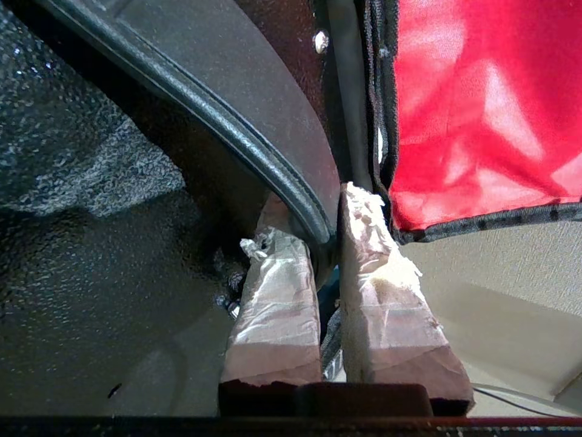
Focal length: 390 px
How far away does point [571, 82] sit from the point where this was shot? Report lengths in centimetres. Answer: Its depth is about 19.1 centimetres.
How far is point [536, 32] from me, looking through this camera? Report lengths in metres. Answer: About 0.176 metres from the camera.
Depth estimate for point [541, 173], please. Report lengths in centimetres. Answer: Its depth is about 22.7 centimetres.
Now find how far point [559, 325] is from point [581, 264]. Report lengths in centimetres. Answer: I'd say 8.9 centimetres.
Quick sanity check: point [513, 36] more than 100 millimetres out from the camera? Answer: yes
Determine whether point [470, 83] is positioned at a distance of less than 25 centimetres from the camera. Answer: yes
